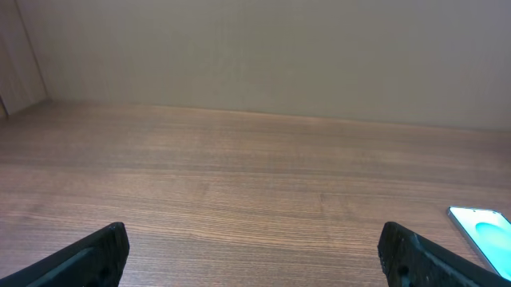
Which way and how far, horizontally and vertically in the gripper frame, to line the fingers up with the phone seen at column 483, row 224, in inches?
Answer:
Right: 11.7in, then down: 6.7in
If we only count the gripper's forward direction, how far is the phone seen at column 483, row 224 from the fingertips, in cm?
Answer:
18.4cm
